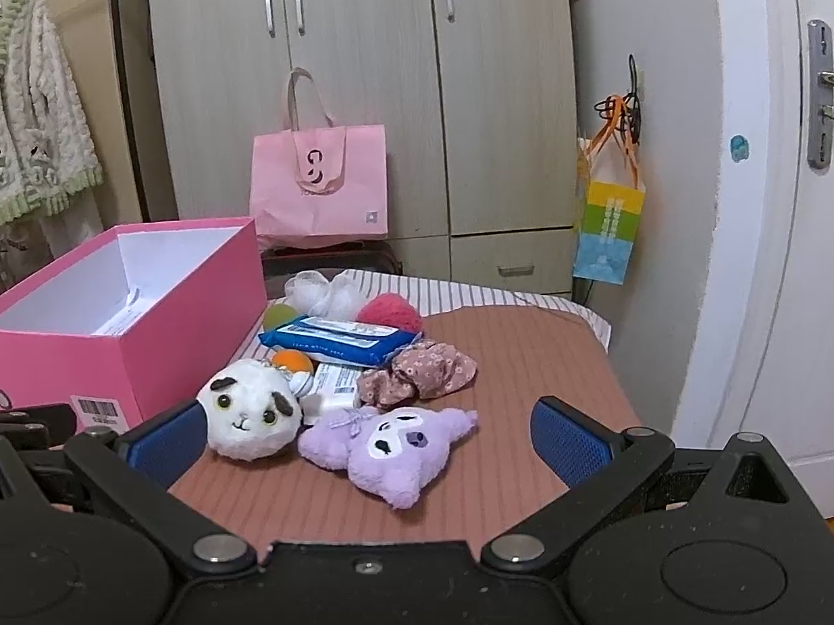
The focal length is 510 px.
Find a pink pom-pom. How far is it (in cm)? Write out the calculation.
Pixel: (392, 312)
Edges: (365, 305), (421, 316)
Size in pixels = √((421 − 365)² + (316 − 305)²) = 57 px
Actual size ≈ 5.6 cm
Distance from the camera = focal length × actual size / size in pixels = 510 × 5.6 / 57 = 50.1 cm
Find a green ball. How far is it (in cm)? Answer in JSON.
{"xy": [280, 316], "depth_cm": 50.1}
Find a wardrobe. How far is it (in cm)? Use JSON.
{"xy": [354, 15], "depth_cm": 106.7}
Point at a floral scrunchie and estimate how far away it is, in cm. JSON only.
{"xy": [422, 373], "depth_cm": 38.1}
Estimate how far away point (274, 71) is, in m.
1.122
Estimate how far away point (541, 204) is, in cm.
124.2
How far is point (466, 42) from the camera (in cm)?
108.7
